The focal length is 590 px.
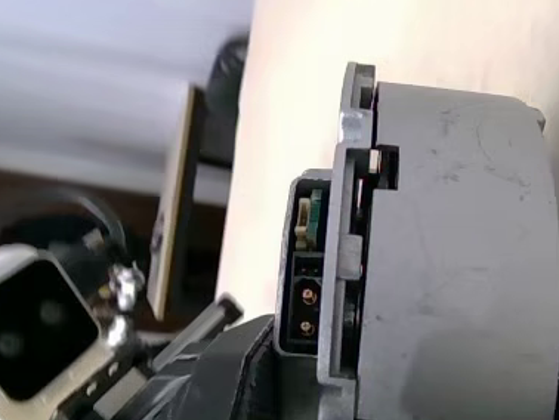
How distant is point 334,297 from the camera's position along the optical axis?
7.6 cm

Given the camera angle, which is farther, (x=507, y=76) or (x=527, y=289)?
(x=507, y=76)

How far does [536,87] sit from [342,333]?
0.12m

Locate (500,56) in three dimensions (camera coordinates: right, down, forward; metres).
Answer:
(0.071, -0.049, 0.186)

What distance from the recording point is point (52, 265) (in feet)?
0.68

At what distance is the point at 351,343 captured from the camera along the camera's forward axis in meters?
0.08

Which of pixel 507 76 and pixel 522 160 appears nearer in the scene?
pixel 522 160

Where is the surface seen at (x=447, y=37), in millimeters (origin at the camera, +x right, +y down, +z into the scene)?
(63, -65, 222)

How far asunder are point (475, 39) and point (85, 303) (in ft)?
0.54

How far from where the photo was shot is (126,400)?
0.20 meters

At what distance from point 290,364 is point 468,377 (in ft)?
0.09

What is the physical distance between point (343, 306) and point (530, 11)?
5.50 inches

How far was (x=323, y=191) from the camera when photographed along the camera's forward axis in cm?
10.0

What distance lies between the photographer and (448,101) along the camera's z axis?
96 millimetres

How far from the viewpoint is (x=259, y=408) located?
0.08m

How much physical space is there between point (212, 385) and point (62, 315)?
5.79 inches

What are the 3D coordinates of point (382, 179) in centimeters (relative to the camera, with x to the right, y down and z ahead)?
(1.6, -0.4, 8.9)

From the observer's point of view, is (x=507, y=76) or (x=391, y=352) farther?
(x=507, y=76)

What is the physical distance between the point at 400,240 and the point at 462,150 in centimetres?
2.0

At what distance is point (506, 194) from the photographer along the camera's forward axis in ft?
0.27

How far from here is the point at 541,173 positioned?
84mm
